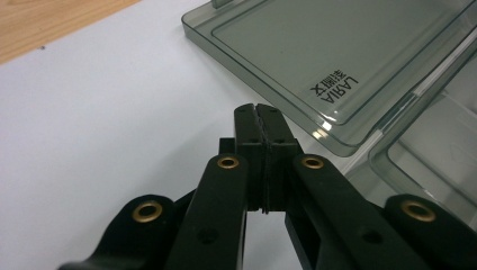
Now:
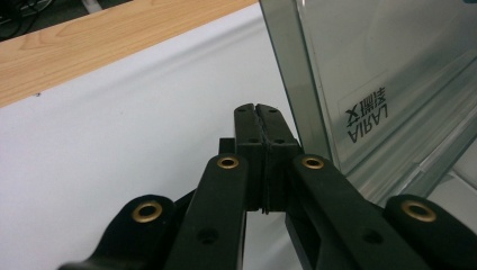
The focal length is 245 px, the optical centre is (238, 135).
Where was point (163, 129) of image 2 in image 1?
[173, 78]
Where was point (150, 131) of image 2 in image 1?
[160, 79]
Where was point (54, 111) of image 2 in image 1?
[62, 64]
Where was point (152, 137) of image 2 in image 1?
[163, 85]
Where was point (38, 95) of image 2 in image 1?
[43, 48]
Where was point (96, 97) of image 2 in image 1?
[101, 49]
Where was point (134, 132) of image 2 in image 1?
[145, 81]
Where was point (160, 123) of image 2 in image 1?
[169, 71]
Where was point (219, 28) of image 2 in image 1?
out of view
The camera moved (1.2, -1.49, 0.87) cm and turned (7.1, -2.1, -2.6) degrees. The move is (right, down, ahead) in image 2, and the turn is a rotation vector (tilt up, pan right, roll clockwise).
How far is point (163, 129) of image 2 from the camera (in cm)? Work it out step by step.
Match in image 1: (173, 78)
Lens distortion: small
Without the rotation = (173, 78) rotated by (-7.1, 2.1, 2.6) degrees = (186, 107)
Disparity in x = 186 − 163 = 23 px
Pixels from centre = 186 − 238 = -52 px
Depth = (focal length × move right − pixels from centre × move ahead) ÷ disparity = (245 × 1.2 − (-52) × 0.87) ÷ 23 = (294 − (-45.24)) ÷ 23 = 339.24 ÷ 23 = 14.7 cm
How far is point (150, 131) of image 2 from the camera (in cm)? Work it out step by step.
Match in image 1: (160, 79)
Lens distortion: small
Without the rotation = (160, 79) rotated by (-7.1, 2.1, 2.6) degrees = (173, 107)
Disparity in y = 107 − 131 = -24 px
Pixels from centre = 107 − 135 = -28 px
Depth = (focal length × move down − pixels from centre × move ahead) ÷ disparity = (245 × (-1.49) − (-28) × 0.87) ÷ (-24) = (-365.05 − (-24.36)) ÷ (-24) = -340.69 ÷ (-24) = 14.2 cm
